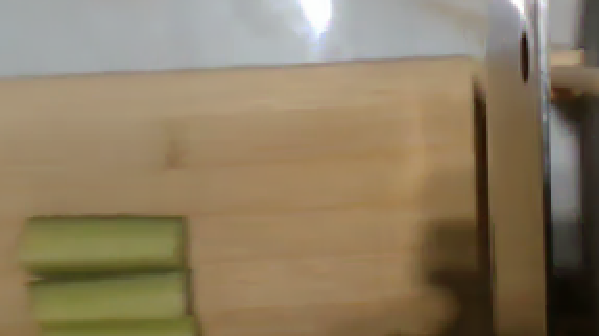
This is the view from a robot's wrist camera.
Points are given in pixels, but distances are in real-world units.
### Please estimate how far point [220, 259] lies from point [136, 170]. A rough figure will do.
49 millimetres.

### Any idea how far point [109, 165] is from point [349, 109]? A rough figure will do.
98 millimetres.

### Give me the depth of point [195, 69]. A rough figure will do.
381 millimetres.

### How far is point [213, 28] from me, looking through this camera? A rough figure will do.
395 millimetres.

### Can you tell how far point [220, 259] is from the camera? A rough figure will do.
383 millimetres.

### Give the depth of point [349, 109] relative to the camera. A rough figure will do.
375 millimetres.

